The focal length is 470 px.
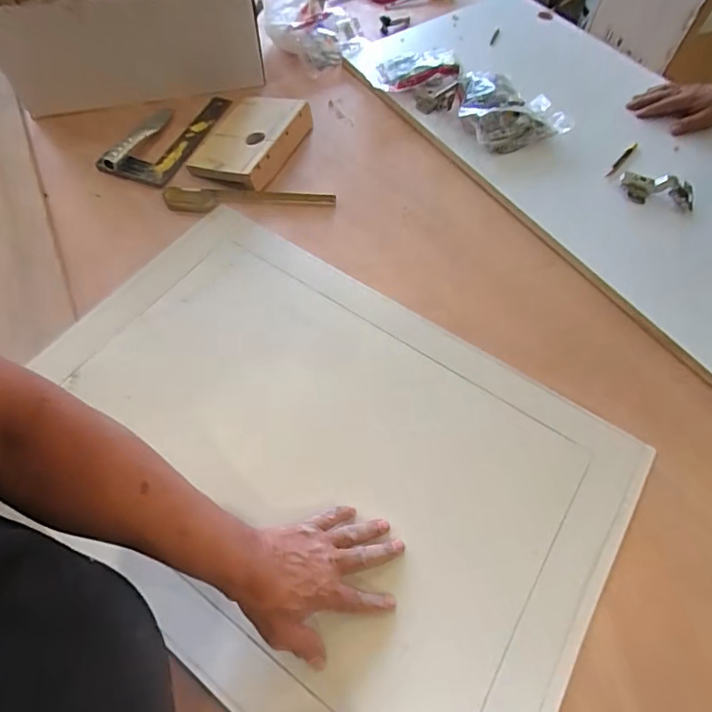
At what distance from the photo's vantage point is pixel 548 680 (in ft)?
1.520

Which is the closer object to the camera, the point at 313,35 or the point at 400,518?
the point at 400,518

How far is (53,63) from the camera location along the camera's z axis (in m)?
0.806

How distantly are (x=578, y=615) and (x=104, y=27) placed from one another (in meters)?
1.030

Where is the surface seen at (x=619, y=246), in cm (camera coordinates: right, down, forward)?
(45.0, -18.8, 81.0)

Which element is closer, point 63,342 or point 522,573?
point 522,573

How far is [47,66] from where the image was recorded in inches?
32.02

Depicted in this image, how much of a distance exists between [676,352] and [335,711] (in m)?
0.600

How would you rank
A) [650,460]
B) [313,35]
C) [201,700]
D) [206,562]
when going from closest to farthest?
[206,562] → [201,700] → [650,460] → [313,35]

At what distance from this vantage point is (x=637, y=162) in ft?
2.706

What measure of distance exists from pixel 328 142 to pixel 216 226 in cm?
26.7

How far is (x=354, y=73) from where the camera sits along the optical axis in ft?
3.150

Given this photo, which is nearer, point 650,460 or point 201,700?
point 201,700

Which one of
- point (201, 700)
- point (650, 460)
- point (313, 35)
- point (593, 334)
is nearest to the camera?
point (201, 700)

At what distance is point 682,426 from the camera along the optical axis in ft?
1.968

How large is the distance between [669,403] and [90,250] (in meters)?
0.939

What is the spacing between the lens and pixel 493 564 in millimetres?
530

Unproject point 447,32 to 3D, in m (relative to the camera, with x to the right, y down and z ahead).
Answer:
(0.199, -0.703, 1.012)

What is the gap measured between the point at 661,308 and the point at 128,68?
101.3cm

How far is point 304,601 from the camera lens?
435 mm

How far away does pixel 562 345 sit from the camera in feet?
2.181

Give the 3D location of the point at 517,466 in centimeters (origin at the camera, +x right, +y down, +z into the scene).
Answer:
(19.6, 13.4, 58.0)

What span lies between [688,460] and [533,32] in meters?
0.934
